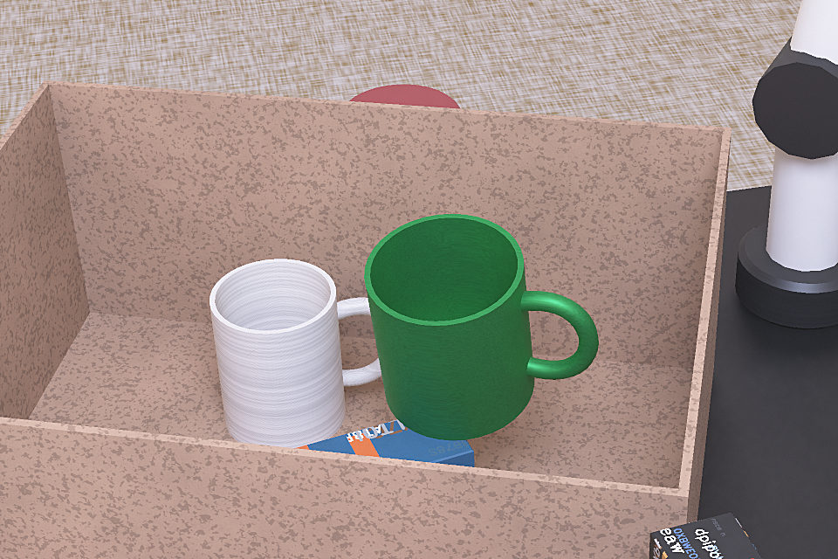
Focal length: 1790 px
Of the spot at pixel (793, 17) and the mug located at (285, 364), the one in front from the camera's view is the mug located at (285, 364).
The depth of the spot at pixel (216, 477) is 791 mm.
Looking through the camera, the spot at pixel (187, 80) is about 3282 mm away.
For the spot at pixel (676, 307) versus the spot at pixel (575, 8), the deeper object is the spot at pixel (575, 8).
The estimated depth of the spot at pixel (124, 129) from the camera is 1058 mm.
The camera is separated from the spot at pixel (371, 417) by 1051 mm.
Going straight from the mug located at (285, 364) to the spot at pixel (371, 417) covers 83 mm.
